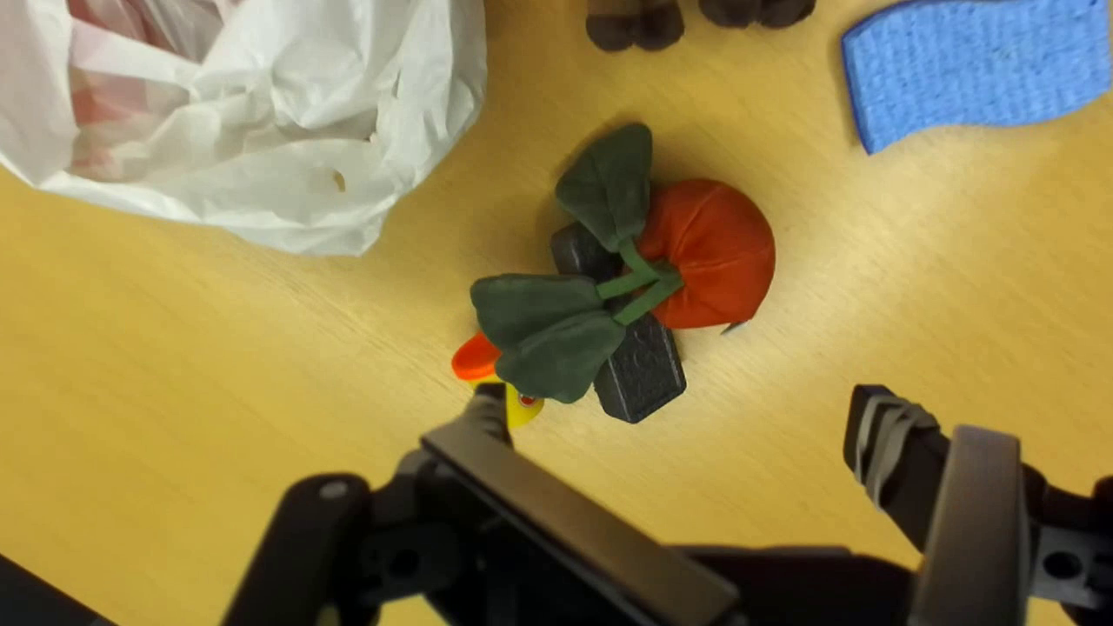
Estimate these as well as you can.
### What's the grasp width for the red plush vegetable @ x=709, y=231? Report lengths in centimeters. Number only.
6.9

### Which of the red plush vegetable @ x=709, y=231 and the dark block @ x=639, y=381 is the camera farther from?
dark block

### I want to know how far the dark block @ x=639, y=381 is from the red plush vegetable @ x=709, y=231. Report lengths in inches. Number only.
4.2

